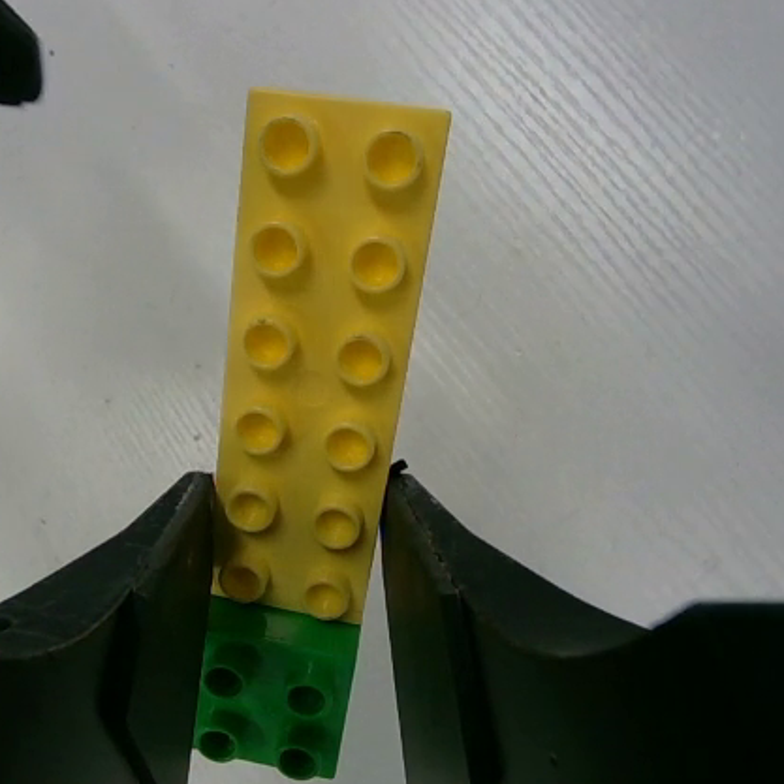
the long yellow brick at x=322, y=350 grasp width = 30 mm
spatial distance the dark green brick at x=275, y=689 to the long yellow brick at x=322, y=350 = 67 mm
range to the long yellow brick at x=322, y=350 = 124 mm
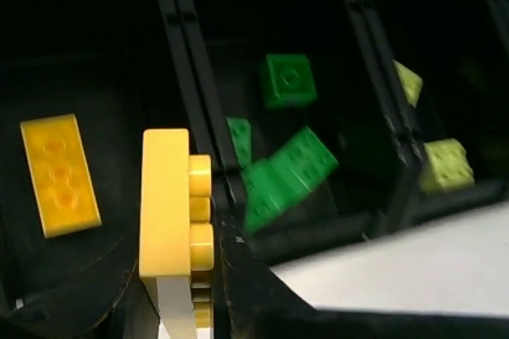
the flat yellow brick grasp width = 31 mm
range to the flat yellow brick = 271 mm
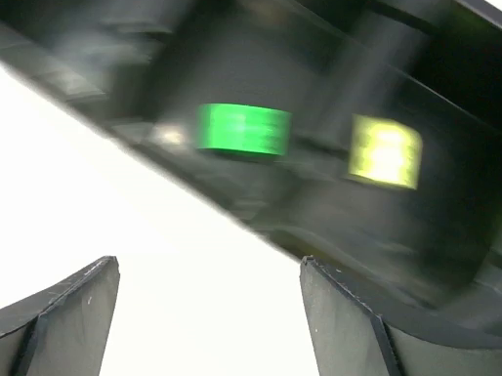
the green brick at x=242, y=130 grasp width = 37 mm
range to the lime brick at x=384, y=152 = 273 mm
